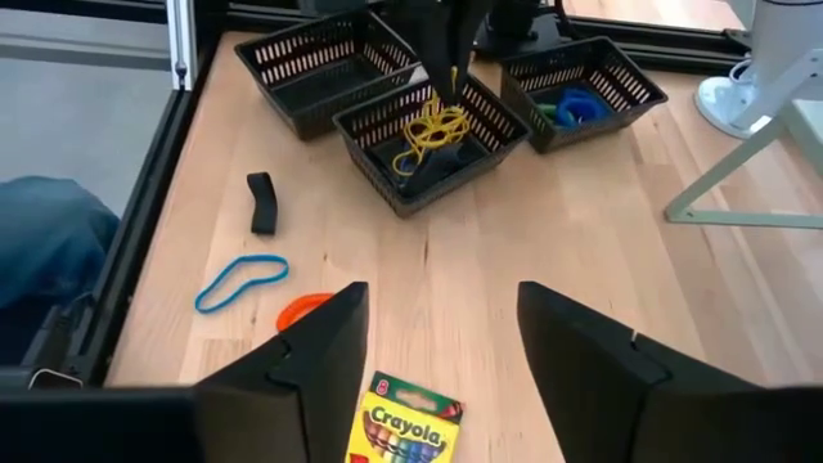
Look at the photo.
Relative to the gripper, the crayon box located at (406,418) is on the left.
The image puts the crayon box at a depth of 29.3 cm.
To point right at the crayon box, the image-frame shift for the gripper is down.
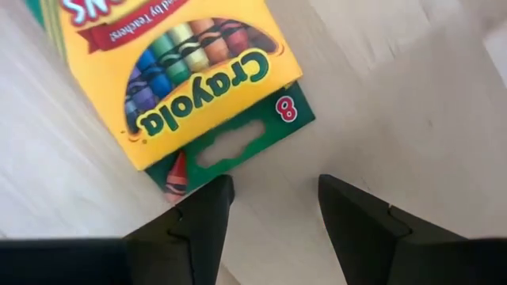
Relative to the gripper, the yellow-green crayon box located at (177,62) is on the left.
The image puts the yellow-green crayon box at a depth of 8.9 cm.
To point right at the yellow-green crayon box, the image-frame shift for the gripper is up.
